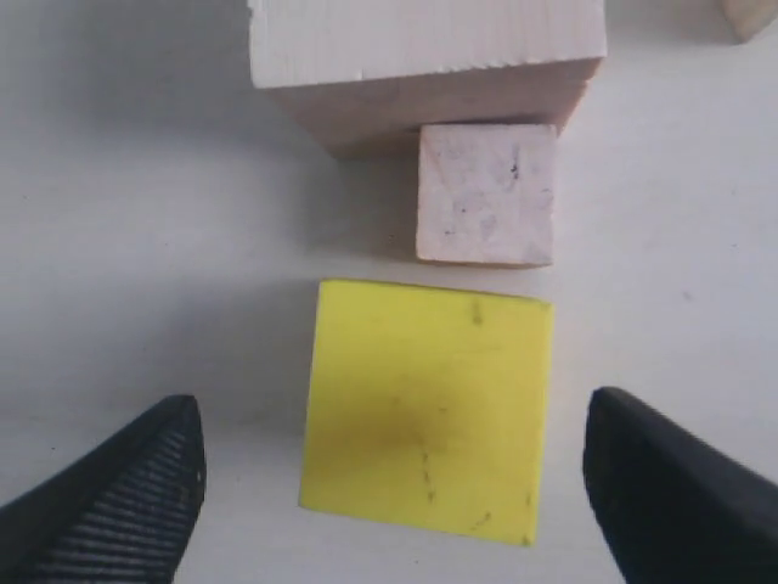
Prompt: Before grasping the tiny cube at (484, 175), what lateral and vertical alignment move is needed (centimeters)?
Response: right 2.7 centimeters, then up 3.8 centimeters

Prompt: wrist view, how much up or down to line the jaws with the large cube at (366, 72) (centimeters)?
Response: up 6.8 centimeters

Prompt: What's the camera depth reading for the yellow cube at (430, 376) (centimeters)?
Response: about 15.3 centimeters

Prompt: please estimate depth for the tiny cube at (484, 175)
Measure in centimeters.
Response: about 17.2 centimeters

